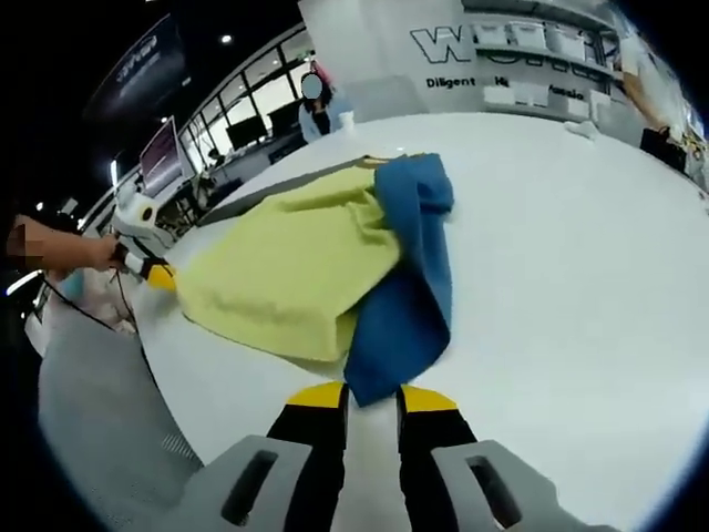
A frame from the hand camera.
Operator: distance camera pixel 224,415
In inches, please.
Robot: 5.1 in
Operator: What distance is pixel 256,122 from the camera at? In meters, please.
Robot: 2.288 m
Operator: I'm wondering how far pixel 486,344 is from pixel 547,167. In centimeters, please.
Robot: 34.2 cm
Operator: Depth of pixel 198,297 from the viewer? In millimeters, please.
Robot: 233 mm
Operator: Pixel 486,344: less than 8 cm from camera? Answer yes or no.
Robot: no
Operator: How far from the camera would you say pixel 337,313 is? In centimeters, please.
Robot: 15.3 cm
